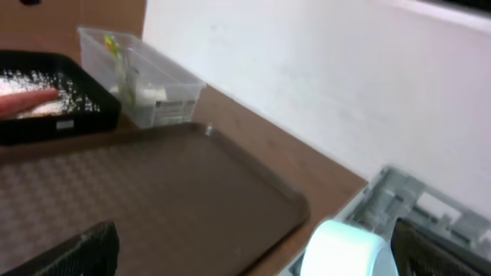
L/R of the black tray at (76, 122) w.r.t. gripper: Left
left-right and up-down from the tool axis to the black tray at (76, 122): Left 27.8 cm / down 6.3 cm
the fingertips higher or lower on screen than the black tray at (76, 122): Lower
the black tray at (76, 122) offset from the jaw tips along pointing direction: 30.4 cm
